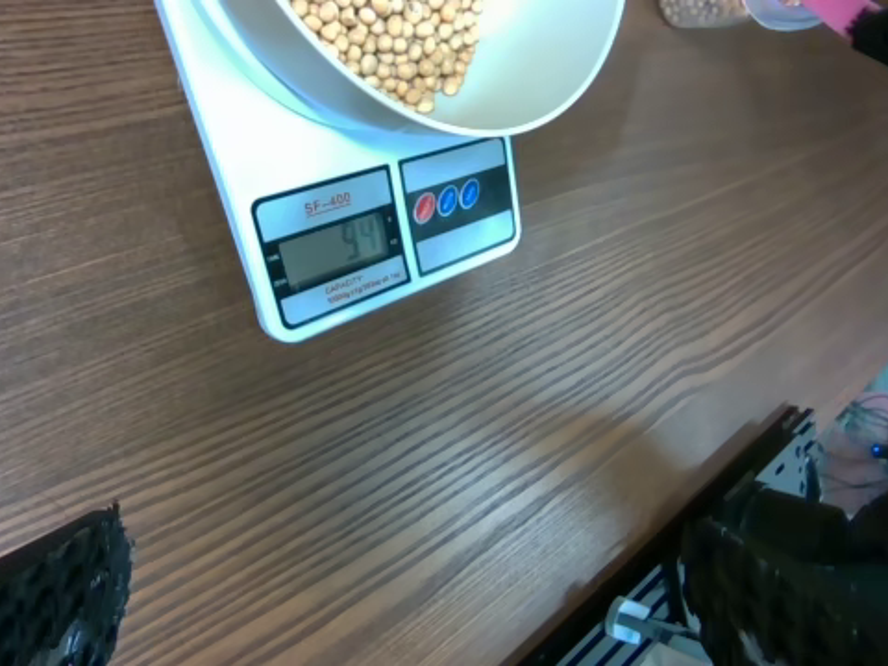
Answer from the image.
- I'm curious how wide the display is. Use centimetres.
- 2.0cm.
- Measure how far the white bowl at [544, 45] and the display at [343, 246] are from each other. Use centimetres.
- 11.7cm.
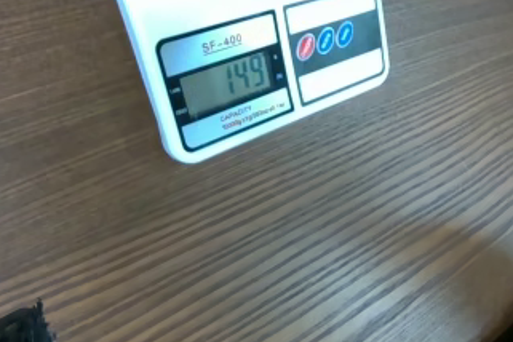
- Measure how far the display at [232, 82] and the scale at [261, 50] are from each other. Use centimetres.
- 2.3cm.
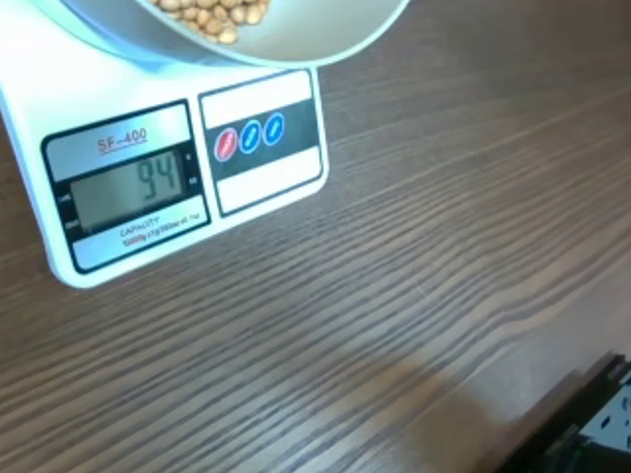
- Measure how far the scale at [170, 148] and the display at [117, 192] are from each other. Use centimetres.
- 3.0cm.
